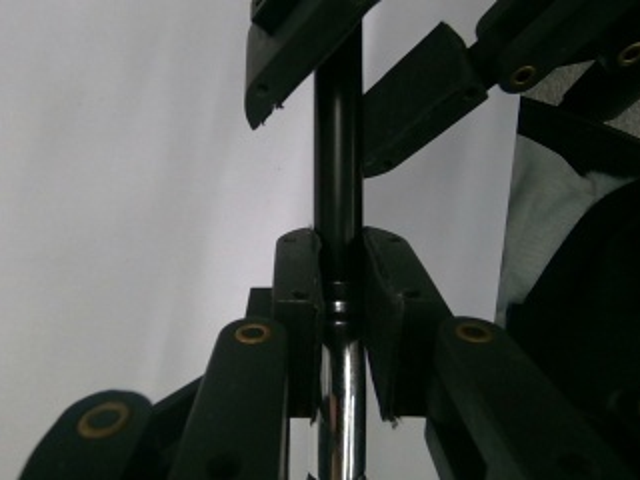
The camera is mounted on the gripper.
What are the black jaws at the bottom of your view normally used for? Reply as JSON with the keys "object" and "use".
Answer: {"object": "gripper jaws", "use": "grasping and holding objects"}
Determine whether the spot at pixel (175, 261) is positioned farther from the camera than the spot at pixel (385, 71). Return a boolean.
Answer: false
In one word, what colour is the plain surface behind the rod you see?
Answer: White
Distance of the spot at pixel (323, 435) from the lens?
Answer: approximately 9.2 centimetres
What is the range offset of the spot at pixel (583, 161) behind the metal shaft at (341, 399)?
Answer: approximately 41.4 centimetres
So how far is the metal shaft at (341, 399) from the spot at pixel (323, 435)?
Answer: approximately 0.9 centimetres
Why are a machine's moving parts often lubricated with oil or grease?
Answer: Lubrication reduces friction and wear between the moving parts.
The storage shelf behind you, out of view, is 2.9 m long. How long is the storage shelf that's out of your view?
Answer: 2.9 m long
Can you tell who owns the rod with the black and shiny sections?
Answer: No, I can't tell who owns the rod from the photo.
